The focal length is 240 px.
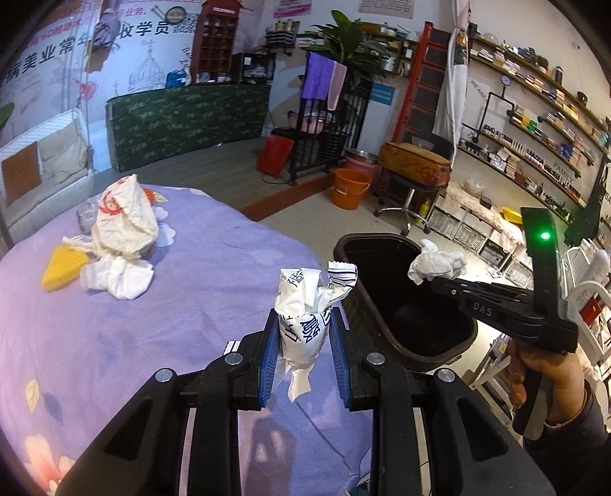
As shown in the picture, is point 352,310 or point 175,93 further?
point 175,93

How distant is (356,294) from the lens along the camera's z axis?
0.352 meters

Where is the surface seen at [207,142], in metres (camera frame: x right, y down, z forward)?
(-1.051, -1.211, 2.131)

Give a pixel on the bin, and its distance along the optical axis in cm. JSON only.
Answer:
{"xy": [401, 305], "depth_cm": 51.1}

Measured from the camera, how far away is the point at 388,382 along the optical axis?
0.065 m

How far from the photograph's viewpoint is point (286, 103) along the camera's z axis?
92.81 inches

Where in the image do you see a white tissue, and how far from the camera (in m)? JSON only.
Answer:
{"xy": [118, 274], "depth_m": 0.238}

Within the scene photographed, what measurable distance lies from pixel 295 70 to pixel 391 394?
2.982 meters

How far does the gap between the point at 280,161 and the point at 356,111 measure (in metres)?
1.052

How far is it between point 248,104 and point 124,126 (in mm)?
1447

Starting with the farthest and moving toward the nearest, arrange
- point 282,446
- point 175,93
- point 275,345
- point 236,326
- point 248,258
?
point 175,93
point 248,258
point 236,326
point 282,446
point 275,345

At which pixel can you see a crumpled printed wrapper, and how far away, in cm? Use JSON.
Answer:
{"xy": [306, 305], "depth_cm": 10.5}

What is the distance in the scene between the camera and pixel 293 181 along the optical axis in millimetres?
1644

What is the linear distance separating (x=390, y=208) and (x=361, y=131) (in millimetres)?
959

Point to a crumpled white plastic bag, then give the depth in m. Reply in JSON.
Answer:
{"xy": [124, 217], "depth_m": 0.257}

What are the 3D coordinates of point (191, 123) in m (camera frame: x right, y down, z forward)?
(-1.147, -1.323, 1.851)

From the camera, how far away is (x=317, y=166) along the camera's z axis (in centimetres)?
196.3

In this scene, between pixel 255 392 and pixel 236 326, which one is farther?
pixel 236 326

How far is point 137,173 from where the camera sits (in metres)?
1.546

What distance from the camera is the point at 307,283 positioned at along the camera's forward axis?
11.3 cm

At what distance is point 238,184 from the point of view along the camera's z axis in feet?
5.062

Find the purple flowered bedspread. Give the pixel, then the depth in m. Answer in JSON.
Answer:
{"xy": [191, 305], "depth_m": 0.231}
